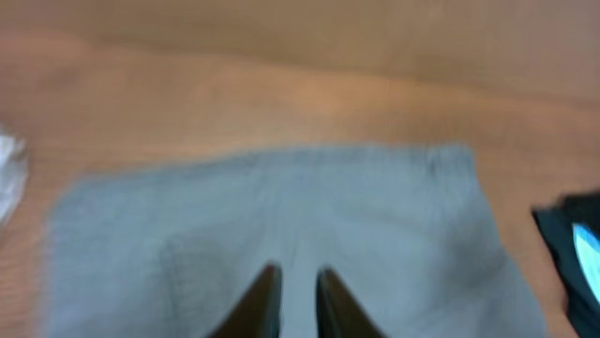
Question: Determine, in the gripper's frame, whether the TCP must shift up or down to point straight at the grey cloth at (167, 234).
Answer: Down.

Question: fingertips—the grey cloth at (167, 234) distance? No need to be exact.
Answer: 270 millimetres.

